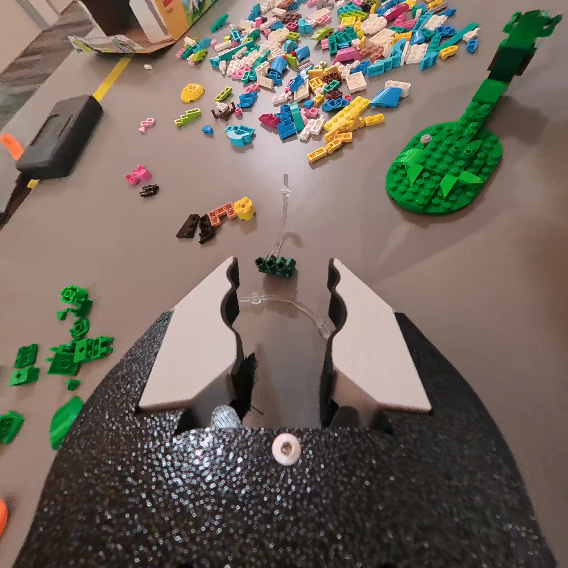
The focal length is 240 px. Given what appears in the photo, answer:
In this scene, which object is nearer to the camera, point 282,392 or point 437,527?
point 437,527

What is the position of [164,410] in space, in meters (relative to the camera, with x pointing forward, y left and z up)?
(0.061, 0.031, -0.032)

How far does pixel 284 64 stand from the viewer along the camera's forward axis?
0.275 meters

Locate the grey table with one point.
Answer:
(399, 307)

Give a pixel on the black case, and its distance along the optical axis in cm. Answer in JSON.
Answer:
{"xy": [58, 135], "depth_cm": 29.0}

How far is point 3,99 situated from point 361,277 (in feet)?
12.762

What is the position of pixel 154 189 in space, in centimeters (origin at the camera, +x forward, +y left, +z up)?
(24.3, 13.2, 9.7)

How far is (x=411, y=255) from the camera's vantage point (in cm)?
16.4

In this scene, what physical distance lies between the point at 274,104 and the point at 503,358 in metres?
0.300

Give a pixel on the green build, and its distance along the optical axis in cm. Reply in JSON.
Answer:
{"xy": [445, 166], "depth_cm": 17.1}

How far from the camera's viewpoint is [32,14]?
2.721 metres

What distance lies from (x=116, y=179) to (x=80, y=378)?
8.38 inches

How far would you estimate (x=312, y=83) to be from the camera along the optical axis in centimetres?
25.4

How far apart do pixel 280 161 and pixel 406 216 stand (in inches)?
4.95

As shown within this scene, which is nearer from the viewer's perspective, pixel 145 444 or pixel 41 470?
pixel 145 444

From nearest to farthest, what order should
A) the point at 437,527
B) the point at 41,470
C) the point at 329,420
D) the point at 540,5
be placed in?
the point at 437,527, the point at 329,420, the point at 41,470, the point at 540,5

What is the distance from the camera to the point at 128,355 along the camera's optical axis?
0.074 meters

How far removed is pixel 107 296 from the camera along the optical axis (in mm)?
206

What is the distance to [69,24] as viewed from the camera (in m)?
2.732

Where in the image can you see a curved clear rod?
(278,298)

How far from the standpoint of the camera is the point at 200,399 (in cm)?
6.3
